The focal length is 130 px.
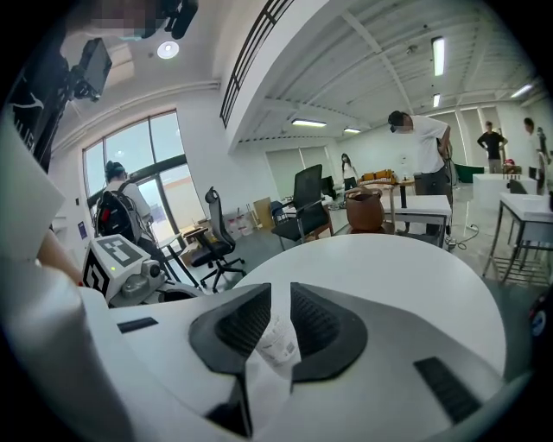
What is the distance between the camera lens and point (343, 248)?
1.099 ft

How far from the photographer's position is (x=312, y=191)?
4.278 ft

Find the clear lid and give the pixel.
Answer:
(277, 339)

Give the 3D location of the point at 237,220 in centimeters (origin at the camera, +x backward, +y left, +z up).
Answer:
(-324.0, 104.8, -3.7)

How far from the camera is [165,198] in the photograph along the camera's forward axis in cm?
297.3

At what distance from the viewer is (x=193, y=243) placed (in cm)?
298.0

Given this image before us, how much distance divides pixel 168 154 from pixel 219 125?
1768mm

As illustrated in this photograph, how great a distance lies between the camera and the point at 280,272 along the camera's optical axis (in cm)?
32.4

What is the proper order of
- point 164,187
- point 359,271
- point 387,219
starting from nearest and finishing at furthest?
1. point 359,271
2. point 387,219
3. point 164,187

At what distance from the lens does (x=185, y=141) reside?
9.587 ft

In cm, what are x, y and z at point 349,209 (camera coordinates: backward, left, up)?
(-85.9, -50.7, 7.0)

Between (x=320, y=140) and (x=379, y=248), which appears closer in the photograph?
(x=379, y=248)

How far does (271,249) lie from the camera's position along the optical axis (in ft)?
7.04

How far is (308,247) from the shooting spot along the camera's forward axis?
0.40 meters

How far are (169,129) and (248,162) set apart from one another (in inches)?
107.69

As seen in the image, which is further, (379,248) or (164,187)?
(164,187)

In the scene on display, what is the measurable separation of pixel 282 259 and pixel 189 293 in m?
0.27

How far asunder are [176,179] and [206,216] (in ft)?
4.68
